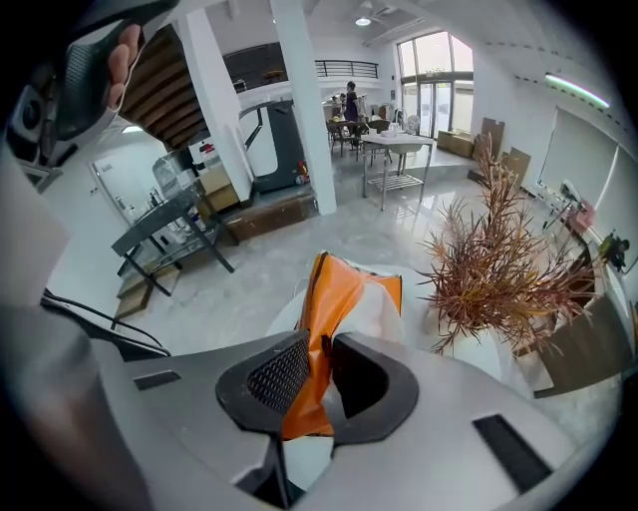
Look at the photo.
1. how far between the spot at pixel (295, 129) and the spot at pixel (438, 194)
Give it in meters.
2.111 meters
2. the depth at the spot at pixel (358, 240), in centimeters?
140.1 centimeters
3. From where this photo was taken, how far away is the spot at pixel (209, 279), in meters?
1.366 meters
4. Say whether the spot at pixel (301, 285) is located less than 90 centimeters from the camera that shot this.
no
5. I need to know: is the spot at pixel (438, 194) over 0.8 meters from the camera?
yes
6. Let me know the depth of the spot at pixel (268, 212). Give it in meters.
1.546 meters
